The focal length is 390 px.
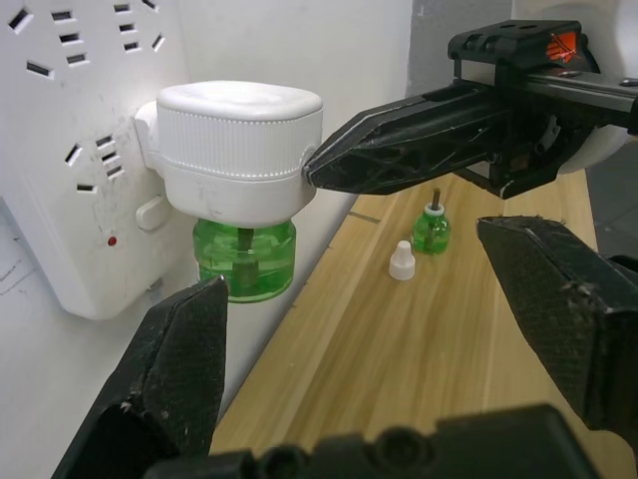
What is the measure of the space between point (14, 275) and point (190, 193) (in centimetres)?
8.6

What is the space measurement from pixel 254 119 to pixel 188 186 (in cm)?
3.8

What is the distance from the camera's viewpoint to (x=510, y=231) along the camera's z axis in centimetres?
8.8

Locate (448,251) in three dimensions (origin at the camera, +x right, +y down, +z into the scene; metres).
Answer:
(0.159, 0.019, 0.486)

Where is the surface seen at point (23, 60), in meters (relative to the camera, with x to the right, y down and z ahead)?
(-0.091, -0.054, 0.118)

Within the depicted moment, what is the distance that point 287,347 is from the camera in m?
0.361

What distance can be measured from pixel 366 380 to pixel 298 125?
0.271 m

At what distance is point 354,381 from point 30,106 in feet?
0.981

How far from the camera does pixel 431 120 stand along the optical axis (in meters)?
0.130

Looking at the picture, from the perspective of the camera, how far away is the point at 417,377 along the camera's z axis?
34.7 centimetres

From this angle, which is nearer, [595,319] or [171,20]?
[595,319]

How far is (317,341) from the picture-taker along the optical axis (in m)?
0.369

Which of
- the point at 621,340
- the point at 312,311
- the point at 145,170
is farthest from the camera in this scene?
the point at 312,311

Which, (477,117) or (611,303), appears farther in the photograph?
(477,117)

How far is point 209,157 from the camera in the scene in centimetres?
13.1

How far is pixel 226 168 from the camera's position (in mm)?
130

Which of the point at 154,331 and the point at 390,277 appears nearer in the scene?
the point at 154,331

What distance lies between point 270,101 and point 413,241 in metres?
0.380

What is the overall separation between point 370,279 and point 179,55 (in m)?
0.319

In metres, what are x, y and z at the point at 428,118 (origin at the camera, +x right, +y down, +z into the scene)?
(0.036, -0.040, 0.130)

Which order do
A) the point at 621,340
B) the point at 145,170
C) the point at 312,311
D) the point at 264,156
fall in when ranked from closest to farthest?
the point at 621,340 → the point at 264,156 → the point at 145,170 → the point at 312,311

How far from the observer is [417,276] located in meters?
0.447

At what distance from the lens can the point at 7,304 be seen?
0.159m
